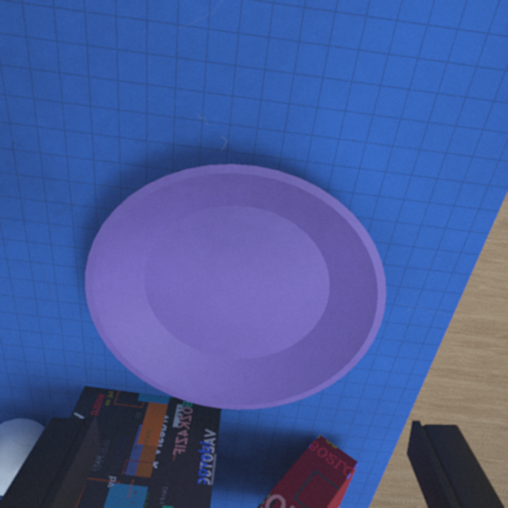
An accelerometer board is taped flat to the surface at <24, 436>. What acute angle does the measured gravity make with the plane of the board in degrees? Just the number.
0
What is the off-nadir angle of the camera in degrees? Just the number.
31
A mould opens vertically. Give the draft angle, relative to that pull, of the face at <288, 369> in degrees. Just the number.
57
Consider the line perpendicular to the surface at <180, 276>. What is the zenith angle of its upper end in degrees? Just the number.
0
